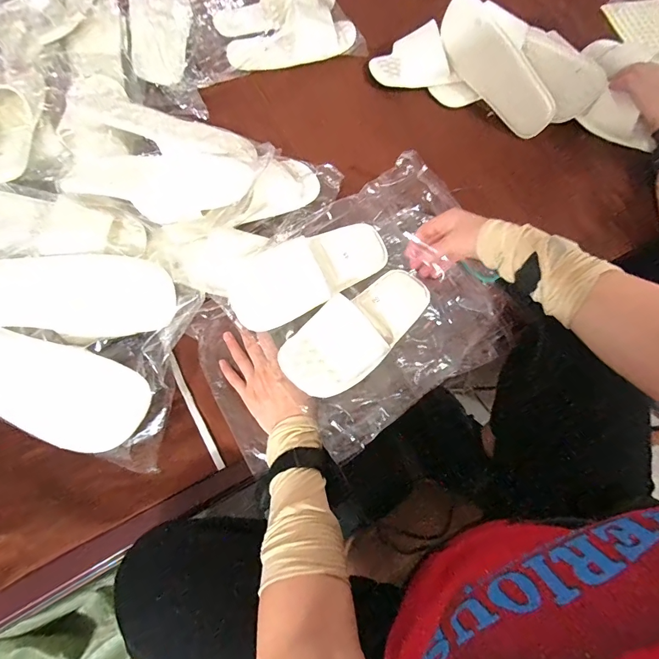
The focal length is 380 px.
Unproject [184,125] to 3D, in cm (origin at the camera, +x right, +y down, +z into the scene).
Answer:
(-22.0, -31.0, 57.8)

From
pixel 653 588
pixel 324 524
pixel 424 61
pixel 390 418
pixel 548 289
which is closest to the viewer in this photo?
pixel 653 588

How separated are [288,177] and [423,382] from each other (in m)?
0.358

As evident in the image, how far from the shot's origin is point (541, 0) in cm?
75.8

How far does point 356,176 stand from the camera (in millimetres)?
597

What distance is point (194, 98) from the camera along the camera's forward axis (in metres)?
0.641

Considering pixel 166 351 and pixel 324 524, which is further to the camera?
pixel 166 351

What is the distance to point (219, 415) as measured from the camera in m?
0.484

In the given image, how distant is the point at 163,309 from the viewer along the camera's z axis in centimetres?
49.5

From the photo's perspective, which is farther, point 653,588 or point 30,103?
point 30,103

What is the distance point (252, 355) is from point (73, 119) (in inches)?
17.12

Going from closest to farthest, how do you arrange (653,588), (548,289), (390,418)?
(653,588) < (548,289) < (390,418)

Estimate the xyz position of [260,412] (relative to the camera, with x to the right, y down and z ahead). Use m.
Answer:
(-0.085, 0.101, 0.465)

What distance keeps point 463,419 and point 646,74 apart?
0.650m

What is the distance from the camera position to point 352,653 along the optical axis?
28.7cm

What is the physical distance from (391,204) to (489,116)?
278 mm

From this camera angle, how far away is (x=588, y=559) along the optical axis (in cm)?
24.2

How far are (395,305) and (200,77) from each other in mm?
531

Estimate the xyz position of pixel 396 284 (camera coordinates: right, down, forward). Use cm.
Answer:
(9.5, -6.4, 53.5)

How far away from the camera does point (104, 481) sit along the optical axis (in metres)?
0.448

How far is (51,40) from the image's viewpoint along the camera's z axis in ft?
2.046

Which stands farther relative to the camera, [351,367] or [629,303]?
[351,367]

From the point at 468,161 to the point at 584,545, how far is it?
0.548 m
